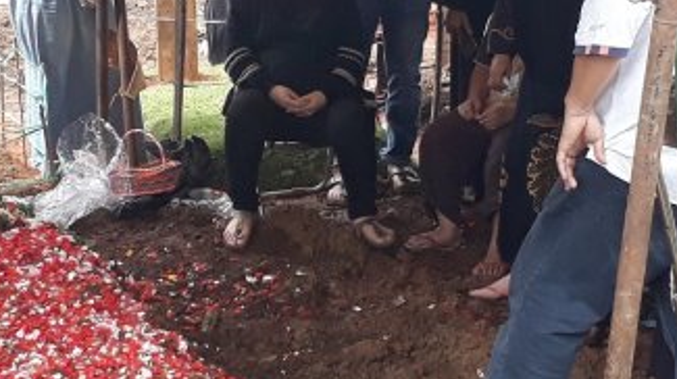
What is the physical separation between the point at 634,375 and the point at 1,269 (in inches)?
91.5

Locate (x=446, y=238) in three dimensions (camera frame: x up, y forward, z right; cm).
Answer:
(-21, 521, 46)

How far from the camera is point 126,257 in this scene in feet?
17.0

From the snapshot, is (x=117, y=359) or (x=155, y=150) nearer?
(x=117, y=359)

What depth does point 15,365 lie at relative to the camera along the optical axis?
3741mm

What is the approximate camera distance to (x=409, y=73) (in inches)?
238

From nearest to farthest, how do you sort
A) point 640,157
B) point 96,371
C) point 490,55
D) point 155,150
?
point 640,157 < point 96,371 < point 490,55 < point 155,150

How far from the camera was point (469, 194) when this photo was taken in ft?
18.1

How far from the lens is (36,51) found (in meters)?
6.06

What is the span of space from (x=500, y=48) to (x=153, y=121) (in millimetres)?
3330

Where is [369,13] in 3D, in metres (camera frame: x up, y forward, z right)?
(0.88, 5.98, 0.16)

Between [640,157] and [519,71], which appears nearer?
[640,157]

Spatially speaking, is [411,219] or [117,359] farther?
[411,219]

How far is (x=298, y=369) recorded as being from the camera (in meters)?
4.20

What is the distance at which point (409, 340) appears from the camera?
4378 mm

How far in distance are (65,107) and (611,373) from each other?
415cm

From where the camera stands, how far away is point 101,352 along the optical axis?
12.5 feet

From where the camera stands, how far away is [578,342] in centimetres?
317

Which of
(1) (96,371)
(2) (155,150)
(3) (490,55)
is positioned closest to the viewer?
(1) (96,371)

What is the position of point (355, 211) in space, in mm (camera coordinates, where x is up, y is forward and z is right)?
(-96, 5336, 73)

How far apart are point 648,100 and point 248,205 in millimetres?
3059

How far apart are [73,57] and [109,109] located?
15.4 inches

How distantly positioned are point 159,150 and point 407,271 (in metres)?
1.55
